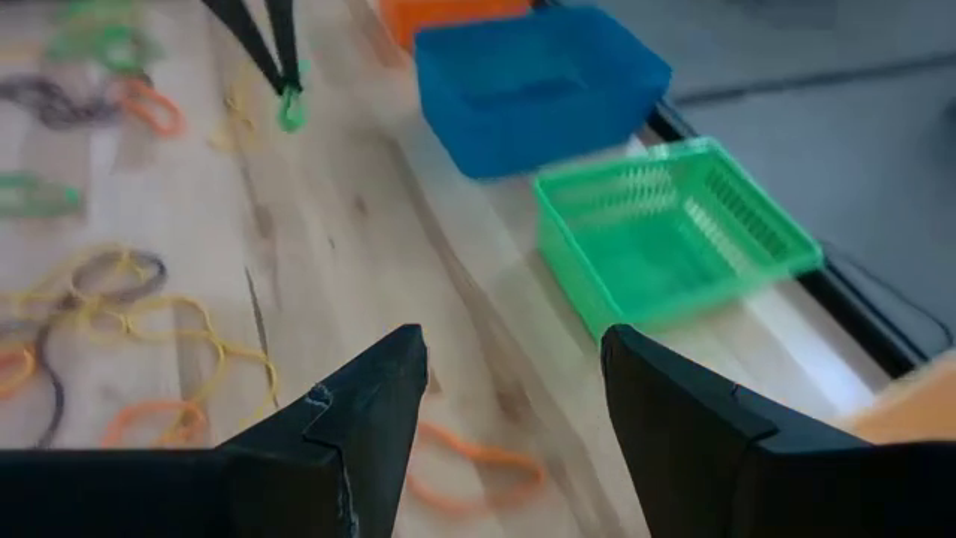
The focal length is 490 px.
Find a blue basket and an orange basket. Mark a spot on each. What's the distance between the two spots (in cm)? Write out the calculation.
Blue basket: pixel (542, 82), depth ≈ 47.3 cm
Orange basket: pixel (404, 21), depth ≈ 45.6 cm
Offset in the image plane ≈ 14.3 cm
Depth offset = 47.3 - 45.6 = 1.7 cm
Straight-line distance = sqrt(offset in the image plane^2 + depth offset^2) = sqrt(14.3^2 + 1.7^2) = 14.4 cm
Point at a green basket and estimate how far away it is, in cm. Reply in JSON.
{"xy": [665, 236], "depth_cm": 36.0}
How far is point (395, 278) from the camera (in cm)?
31.6
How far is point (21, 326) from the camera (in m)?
0.27
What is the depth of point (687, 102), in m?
2.04
